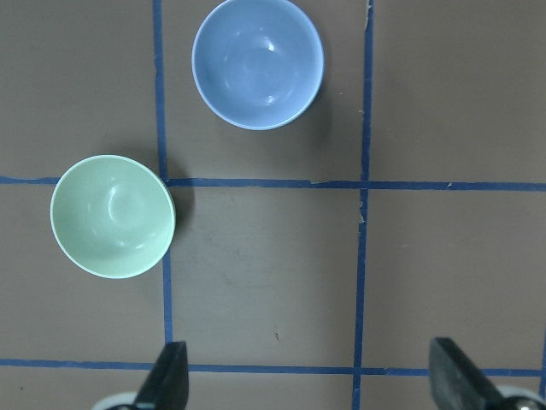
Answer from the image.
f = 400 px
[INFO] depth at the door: Can't see any door
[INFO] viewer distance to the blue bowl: 44.6 centimetres
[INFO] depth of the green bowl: 47.0 centimetres
